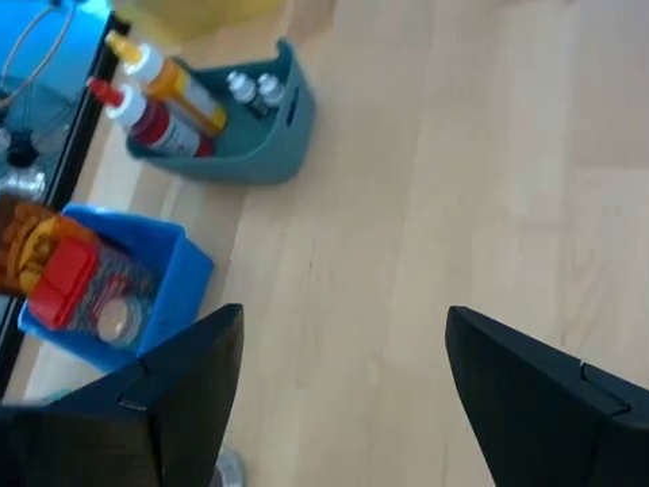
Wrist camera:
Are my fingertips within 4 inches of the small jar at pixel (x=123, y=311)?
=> No.
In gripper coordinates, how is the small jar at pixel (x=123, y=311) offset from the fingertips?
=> 5.5 inches to the left / 3.7 inches down / 7.1 inches forward.
